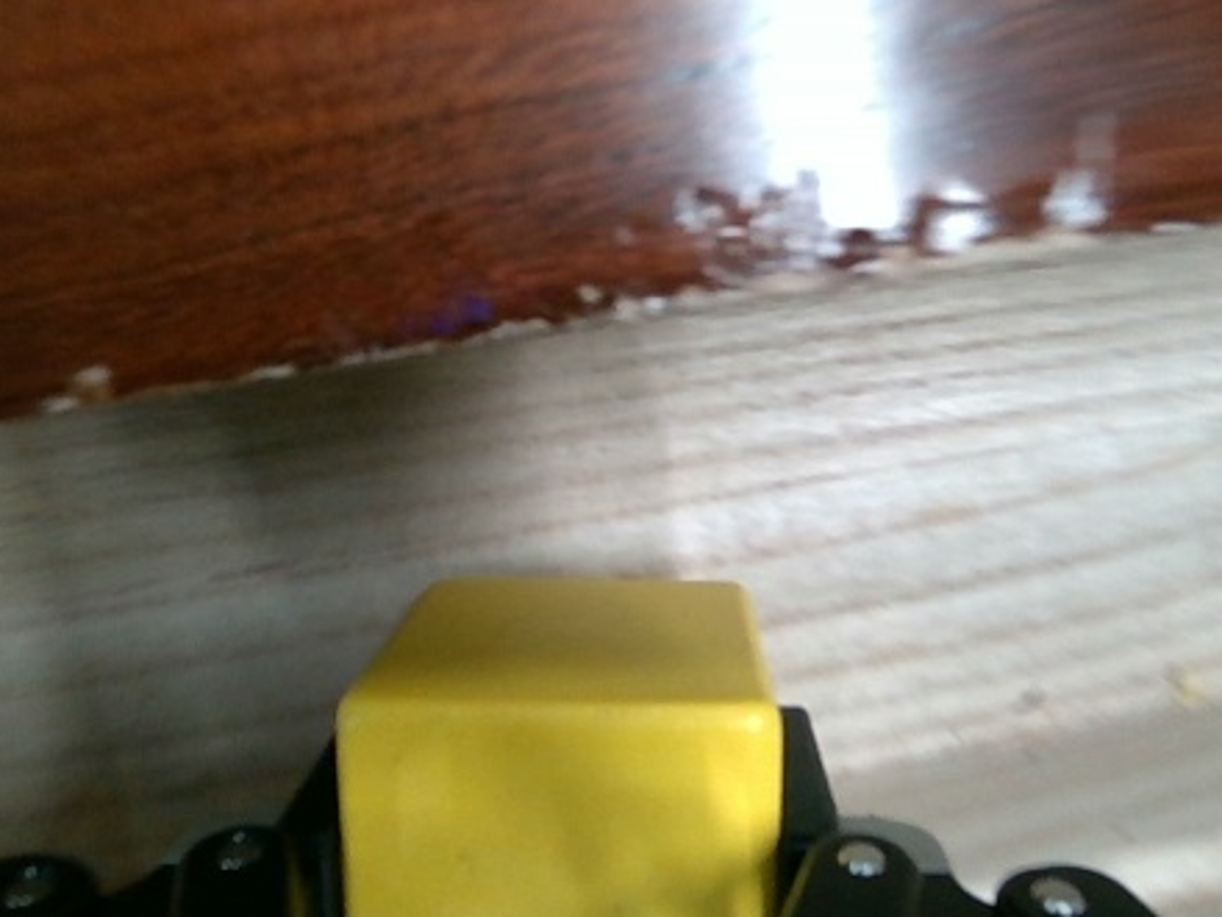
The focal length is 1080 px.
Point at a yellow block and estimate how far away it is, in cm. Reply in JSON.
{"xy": [559, 746], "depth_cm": 12.3}
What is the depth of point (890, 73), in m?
0.098
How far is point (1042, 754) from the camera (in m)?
0.195
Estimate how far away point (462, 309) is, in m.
0.096
